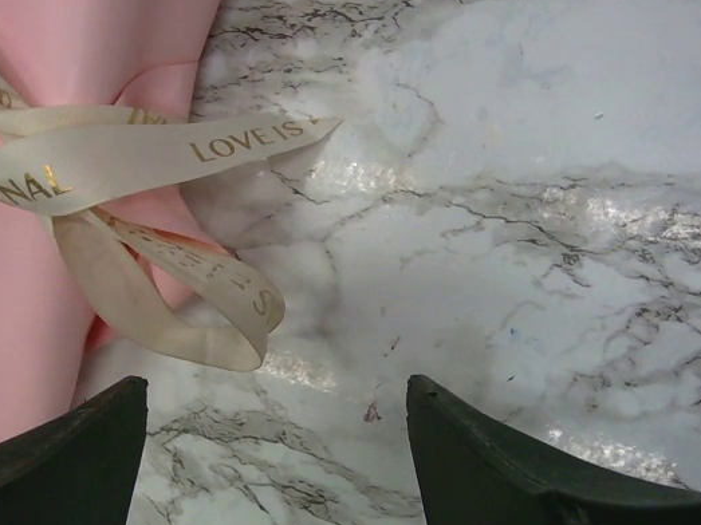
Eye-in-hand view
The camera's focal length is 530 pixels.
**Which side should I shove the pale pink paper at pixel (7, 318) from, right or left, so it slides out of the frame across the more distant side edge?**
left

**With the camera turning rightward, would whatever is at the centre of the current view leave the shot later or earlier than the cream ribbon at pixel (65, 160)?**
later

**Nudge the cream ribbon at pixel (65, 160) a little rightward in the picture: are the marble at pixel (499, 233) and the cream ribbon at pixel (65, 160) then closer together or further apart?**
closer together

